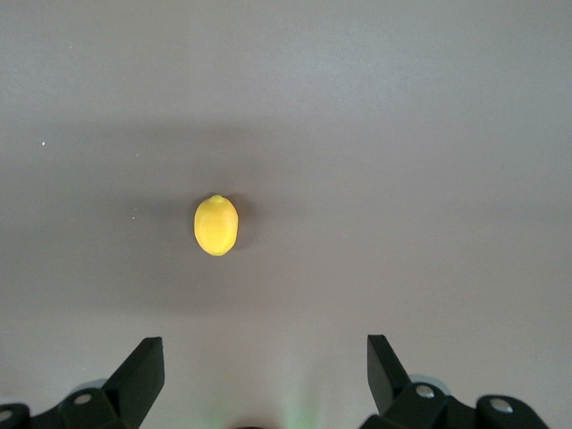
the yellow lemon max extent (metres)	0.085
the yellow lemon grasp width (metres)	0.059
